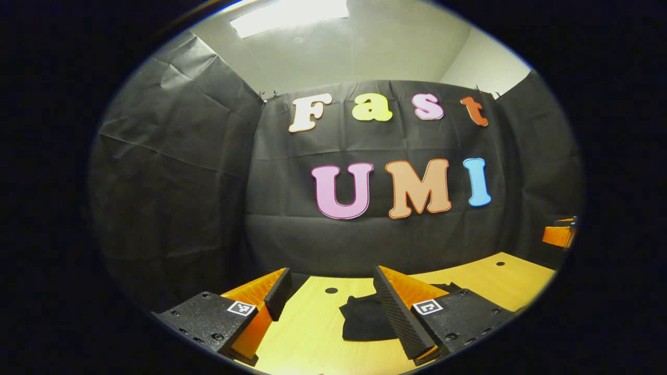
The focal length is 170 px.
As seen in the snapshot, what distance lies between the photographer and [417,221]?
2.229 ft

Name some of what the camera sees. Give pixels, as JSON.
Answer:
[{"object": "tabletop", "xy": [312, 338]}]

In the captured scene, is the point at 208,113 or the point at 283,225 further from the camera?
the point at 283,225

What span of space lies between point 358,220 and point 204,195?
689 mm

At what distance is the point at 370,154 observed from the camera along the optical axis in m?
0.77

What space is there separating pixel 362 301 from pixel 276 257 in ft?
1.74

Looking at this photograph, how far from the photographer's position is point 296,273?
754 mm

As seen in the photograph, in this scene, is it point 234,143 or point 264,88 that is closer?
point 234,143

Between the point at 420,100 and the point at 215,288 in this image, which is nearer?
the point at 215,288

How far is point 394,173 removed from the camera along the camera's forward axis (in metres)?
0.72

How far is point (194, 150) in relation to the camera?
1.517ft

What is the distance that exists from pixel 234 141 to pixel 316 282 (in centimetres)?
89.7

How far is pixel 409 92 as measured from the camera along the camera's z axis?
2.507 ft

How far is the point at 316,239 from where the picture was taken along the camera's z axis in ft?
2.51

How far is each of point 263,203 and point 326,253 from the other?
0.45 metres

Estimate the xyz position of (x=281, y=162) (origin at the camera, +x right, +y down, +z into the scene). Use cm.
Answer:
(-29.4, -17.7, 88.7)

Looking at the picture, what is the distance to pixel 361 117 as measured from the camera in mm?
815

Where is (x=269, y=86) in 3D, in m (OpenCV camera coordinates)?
(-0.526, -0.966, 1.025)
